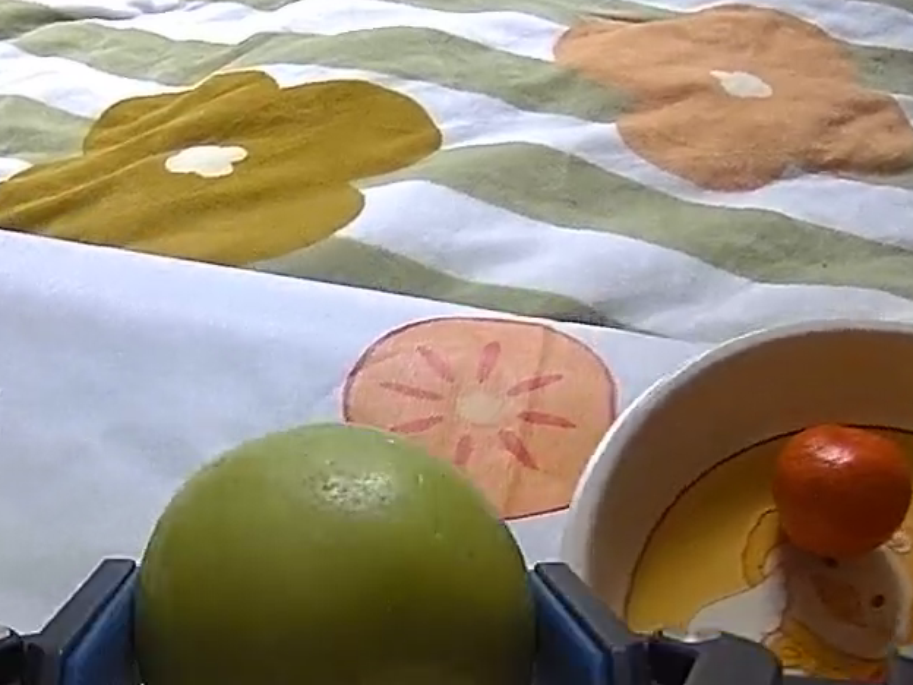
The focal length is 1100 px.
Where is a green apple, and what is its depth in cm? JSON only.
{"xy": [331, 616], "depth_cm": 11.3}
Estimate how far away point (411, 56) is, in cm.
80.6
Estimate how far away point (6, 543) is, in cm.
28.5
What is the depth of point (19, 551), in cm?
28.4
